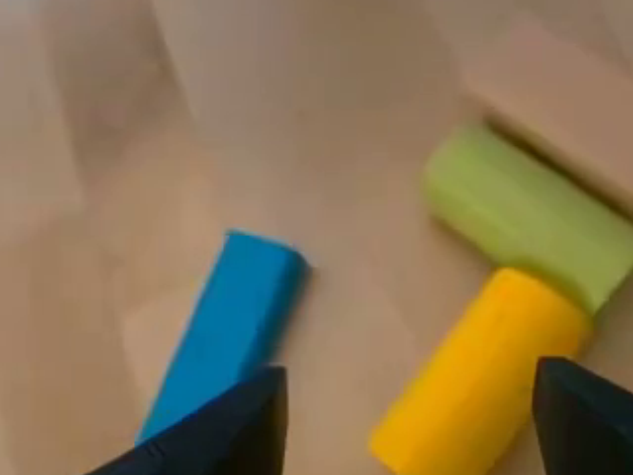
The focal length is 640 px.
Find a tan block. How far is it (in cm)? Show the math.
Pixel: (604, 125)
Edges: (546, 155), (605, 62)
Span in the image = sqrt((605 - 546)**2 + (155 - 62)**2) = 110 px
Physical span ~ 3.1 cm
Depth = focal length * physical span / span in the image = 640 * 3.1 / 110 = 18.0 cm
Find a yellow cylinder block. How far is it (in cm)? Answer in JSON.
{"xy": [453, 422], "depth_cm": 15.8}
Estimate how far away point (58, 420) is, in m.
0.211
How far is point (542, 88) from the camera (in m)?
0.177
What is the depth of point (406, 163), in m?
0.209
